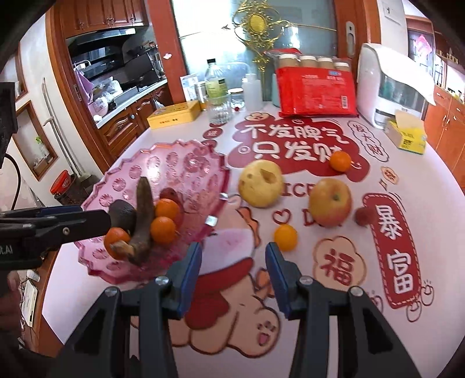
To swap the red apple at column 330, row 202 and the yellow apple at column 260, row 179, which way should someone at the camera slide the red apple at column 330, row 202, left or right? left
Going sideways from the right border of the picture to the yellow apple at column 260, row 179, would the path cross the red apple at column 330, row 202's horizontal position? yes
